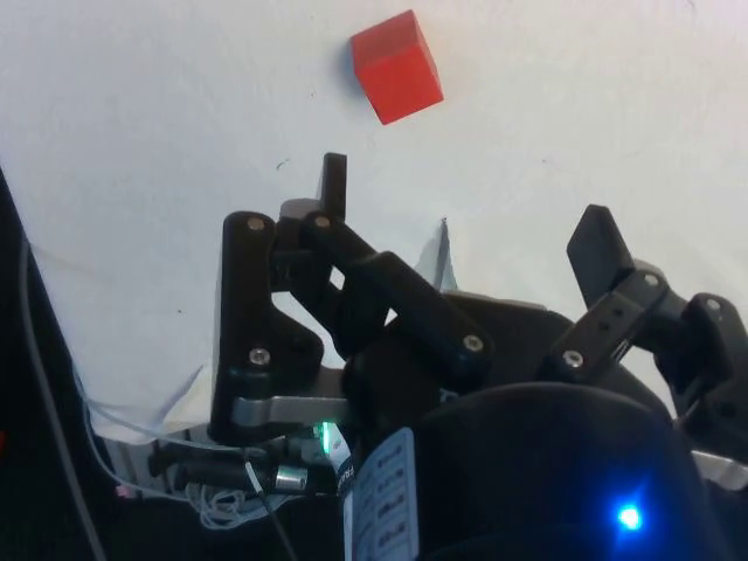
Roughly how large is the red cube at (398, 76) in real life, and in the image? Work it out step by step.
True size ≈ 6.7 cm
Endpoints: (377, 25), (413, 111)
Apparent size = √((413 − 377)² + (111 − 25)²) = 93 px
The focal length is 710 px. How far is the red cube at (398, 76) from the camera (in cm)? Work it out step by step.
Distance = focal length × true size ÷ apparent size = 710 × 6.7 ÷ 93 = 51.2 cm
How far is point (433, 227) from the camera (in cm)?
66.3
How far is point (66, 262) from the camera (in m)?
0.668
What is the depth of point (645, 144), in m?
0.611
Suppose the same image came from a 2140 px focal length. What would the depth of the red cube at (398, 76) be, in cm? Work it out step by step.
Distance = focal length × true size ÷ apparent size = 2140 × 6.7 ÷ 93 = 154.2 cm
